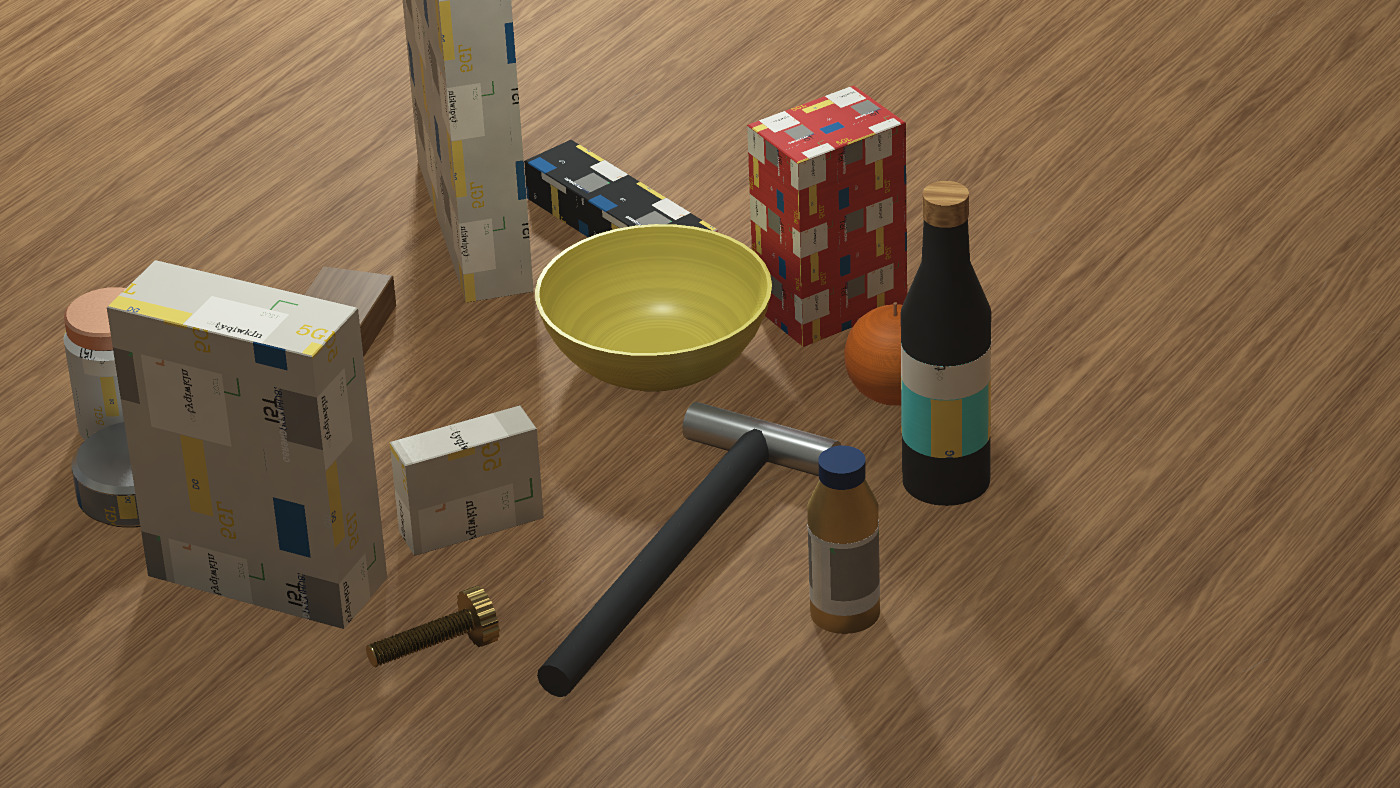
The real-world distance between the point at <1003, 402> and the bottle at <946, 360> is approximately 0.17 metres.
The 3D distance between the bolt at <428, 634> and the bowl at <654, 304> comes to 0.41 metres.
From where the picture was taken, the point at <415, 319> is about 2.79 metres away.
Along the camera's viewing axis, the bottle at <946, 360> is 2.51 metres out.
